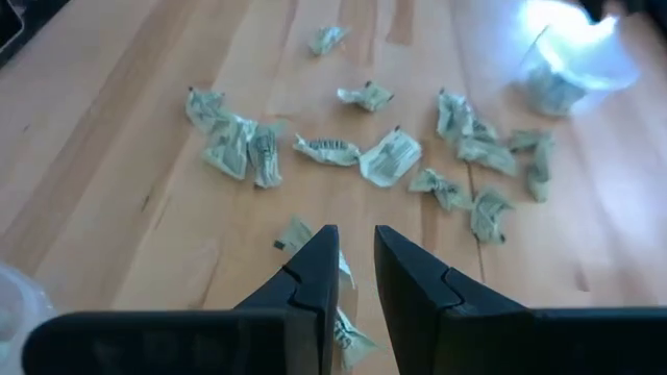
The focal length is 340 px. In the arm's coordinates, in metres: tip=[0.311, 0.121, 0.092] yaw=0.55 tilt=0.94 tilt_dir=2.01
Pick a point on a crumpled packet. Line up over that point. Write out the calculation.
Crumpled packet: pixel (344, 332)
Where the gripper would land: (323, 315)
Error right in the image ≈ 0.011 m
Error up in the image ≈ -0.010 m
Image right, in the arm's axes = (cos(yaw), sin(yaw)) = (cos(0.55), sin(0.55)) = (0.853, 0.523)
Image up, in the arm's axes = (-sin(yaw), cos(yaw)) = (-0.523, 0.853)
Move = error right × image right + error up × image up = 0.011 × (0.853, 0.523) + (-0.010) × (-0.523, 0.853) = (0.015, -0.003) m
Target = tip + move = (0.311, 0.121) + (0.015, -0.003) = (0.326, 0.118) m
Distance to move = √(0.015² + (-0.003)²) = 0.015 m
Lined up before moving (within 0.02 m)? 0.015 < 0.02, so yes
